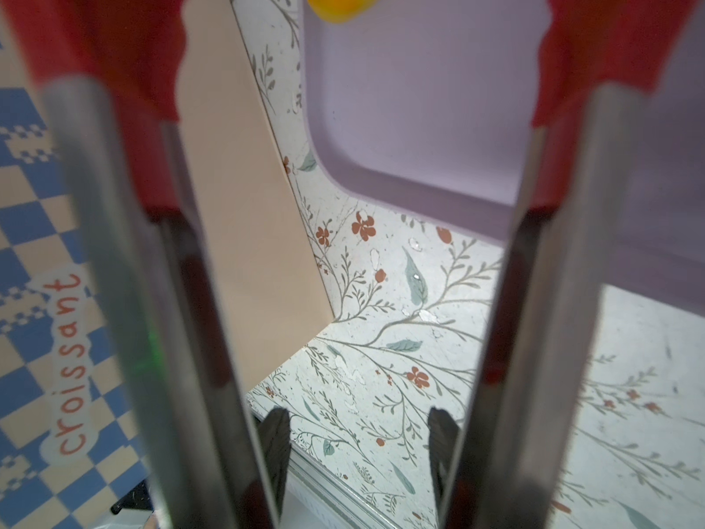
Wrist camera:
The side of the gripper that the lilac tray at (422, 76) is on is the right.
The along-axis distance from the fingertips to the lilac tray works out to 73 mm.
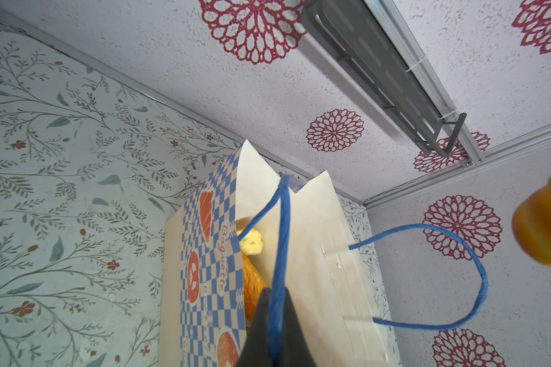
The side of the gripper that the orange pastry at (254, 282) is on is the left.
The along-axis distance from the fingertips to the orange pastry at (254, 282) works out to 143 mm.
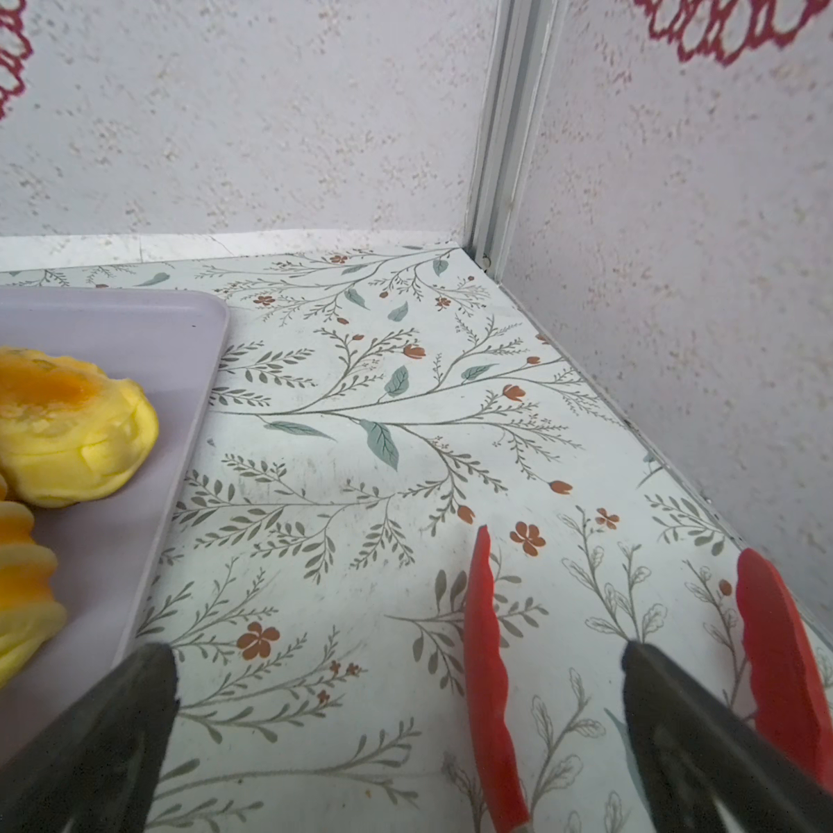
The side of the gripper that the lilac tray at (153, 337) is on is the left.
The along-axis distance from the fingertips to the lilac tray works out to 238 mm.
